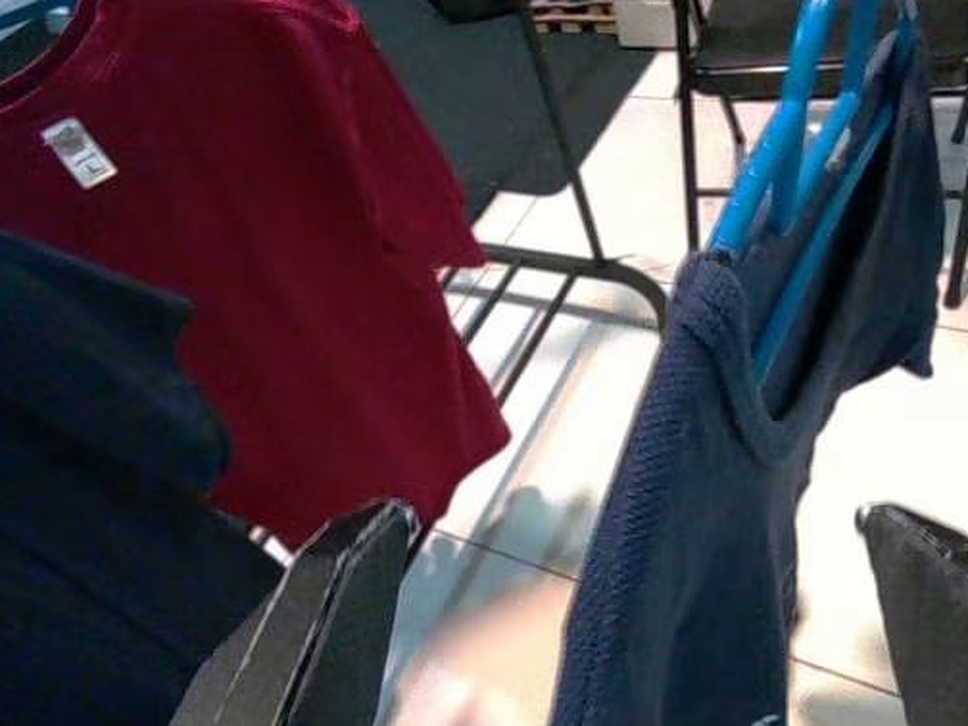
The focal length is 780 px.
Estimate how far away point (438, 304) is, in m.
0.696
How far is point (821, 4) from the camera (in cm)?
22.0
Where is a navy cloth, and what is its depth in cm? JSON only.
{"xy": [98, 580], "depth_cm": 45.4}
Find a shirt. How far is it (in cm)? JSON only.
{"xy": [283, 193], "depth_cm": 55.7}
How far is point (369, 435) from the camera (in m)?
0.705
